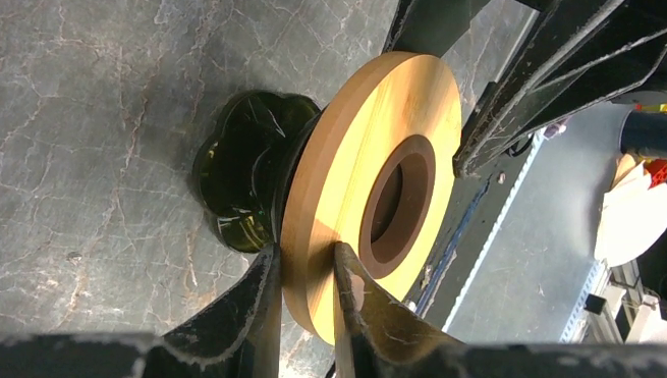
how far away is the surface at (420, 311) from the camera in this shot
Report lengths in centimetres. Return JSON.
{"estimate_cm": 40.2}
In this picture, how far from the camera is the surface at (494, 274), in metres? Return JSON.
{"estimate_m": 0.490}
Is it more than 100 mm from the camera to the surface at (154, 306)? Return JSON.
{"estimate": true}
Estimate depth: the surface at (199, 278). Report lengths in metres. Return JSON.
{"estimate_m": 0.245}
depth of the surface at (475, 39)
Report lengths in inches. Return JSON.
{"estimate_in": 14.9}
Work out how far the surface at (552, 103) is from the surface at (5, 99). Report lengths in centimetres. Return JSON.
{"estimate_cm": 21.3}
